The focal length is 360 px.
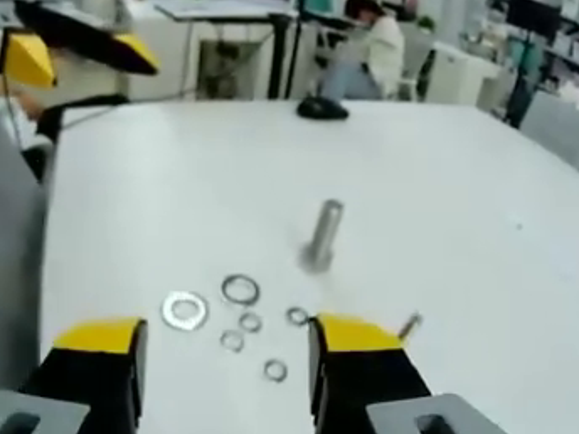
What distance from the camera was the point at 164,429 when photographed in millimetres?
182

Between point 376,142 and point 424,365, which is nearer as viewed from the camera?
point 424,365

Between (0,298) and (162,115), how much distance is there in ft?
1.336

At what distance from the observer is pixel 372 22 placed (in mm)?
1908

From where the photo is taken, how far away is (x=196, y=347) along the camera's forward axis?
23.7 cm

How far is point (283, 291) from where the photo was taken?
0.299 metres

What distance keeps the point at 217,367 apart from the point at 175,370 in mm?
29

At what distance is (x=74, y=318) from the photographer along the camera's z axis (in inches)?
8.82

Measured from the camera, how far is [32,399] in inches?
2.30

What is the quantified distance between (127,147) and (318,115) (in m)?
0.352

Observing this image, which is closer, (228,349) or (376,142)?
(228,349)

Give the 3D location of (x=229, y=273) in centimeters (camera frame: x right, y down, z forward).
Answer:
(-5.0, 4.9, 30.3)

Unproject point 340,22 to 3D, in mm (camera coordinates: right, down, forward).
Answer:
(337, -1078, 1810)

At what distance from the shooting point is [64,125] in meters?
0.451

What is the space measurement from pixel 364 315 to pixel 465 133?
671 millimetres

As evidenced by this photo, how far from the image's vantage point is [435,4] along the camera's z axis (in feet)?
12.085

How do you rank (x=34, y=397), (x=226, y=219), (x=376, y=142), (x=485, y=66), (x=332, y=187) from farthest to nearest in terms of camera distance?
(x=485, y=66)
(x=376, y=142)
(x=332, y=187)
(x=226, y=219)
(x=34, y=397)

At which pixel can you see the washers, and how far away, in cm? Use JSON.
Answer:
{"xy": [182, 308], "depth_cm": 26.1}
